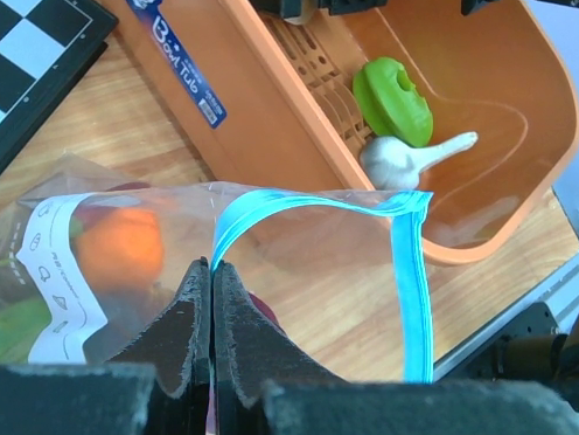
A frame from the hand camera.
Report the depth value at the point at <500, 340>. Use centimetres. 55.8
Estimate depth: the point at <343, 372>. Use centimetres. 45.0
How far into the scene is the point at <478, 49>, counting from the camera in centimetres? 47.9
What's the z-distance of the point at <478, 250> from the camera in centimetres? 31.8
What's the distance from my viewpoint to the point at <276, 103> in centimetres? 30.8
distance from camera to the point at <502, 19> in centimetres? 45.6
